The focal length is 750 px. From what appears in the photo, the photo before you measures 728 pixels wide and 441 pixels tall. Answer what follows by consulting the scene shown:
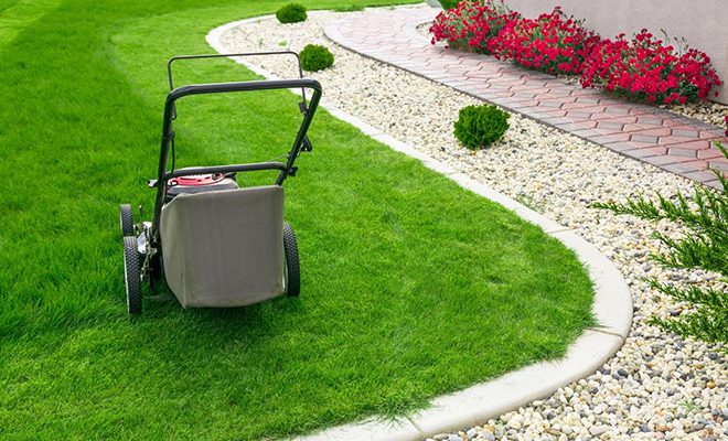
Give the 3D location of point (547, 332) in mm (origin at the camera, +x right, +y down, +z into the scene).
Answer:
(884, 539, 3604)

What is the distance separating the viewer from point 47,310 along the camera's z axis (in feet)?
11.8

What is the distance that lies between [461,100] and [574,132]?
168cm

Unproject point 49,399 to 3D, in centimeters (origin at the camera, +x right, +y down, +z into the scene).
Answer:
(-127, 72, 302)

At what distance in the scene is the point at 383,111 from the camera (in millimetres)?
7797

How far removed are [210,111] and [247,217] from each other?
4.73 meters

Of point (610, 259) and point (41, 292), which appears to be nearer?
point (41, 292)

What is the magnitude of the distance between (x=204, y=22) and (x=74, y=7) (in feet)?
9.14

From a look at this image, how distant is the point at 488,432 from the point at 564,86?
21.0ft

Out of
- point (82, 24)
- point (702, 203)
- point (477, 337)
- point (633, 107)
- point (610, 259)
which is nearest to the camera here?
point (702, 203)

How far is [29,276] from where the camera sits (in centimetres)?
395

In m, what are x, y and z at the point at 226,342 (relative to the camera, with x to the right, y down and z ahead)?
(-0.63, 0.56, 3.46)

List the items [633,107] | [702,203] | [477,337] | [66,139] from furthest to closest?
[633,107], [66,139], [477,337], [702,203]

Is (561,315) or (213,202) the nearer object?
(213,202)

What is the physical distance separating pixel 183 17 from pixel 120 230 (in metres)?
11.4

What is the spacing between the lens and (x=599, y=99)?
7.95m

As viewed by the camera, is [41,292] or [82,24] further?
[82,24]

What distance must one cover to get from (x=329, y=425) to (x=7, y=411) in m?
1.27

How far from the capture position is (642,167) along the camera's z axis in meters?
5.96

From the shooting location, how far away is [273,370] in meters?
3.27

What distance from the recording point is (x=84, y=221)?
470 centimetres

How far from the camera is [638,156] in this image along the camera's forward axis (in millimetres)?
6133

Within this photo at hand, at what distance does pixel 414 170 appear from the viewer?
5828 millimetres
